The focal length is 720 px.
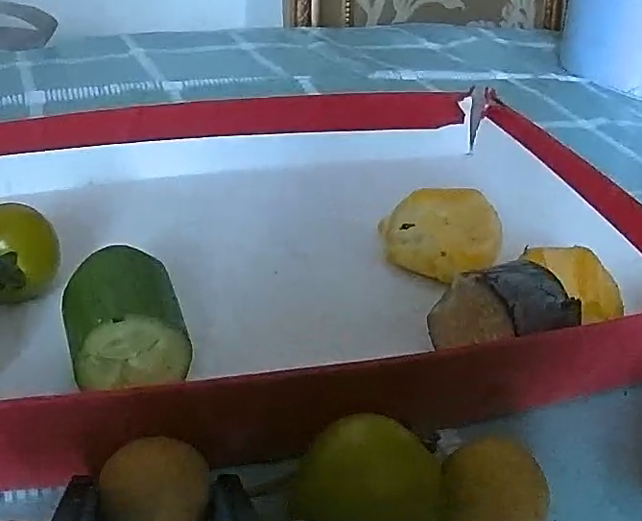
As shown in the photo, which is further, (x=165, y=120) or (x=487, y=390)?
(x=165, y=120)

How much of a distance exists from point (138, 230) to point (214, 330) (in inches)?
2.92

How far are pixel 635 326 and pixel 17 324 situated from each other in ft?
0.651

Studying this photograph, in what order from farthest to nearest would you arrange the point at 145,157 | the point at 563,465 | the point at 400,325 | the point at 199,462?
the point at 145,157
the point at 400,325
the point at 563,465
the point at 199,462

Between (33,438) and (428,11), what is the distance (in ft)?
2.509

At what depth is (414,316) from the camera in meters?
0.253

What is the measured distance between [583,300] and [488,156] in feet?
0.508

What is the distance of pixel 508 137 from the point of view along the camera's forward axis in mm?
360

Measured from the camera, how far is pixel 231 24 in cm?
81.0

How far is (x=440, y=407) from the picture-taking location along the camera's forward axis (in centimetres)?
19.5

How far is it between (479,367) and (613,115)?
0.414 meters

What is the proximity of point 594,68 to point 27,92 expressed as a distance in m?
0.480

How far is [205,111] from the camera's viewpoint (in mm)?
332

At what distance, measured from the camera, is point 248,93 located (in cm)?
45.2

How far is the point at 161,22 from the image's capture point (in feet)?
2.526

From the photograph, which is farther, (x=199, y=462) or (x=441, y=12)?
(x=441, y=12)

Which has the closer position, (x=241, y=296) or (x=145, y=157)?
(x=241, y=296)

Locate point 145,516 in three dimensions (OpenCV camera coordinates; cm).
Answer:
(-3.5, 5.2, 13.7)

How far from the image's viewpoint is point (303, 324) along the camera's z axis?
241 mm

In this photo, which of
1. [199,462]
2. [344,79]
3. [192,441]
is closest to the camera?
[199,462]

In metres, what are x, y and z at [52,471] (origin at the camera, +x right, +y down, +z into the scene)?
(-0.065, 0.052, 0.162)

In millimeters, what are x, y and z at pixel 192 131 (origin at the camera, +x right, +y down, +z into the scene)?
(-59, -61, 331)

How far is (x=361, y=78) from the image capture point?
51.5 centimetres
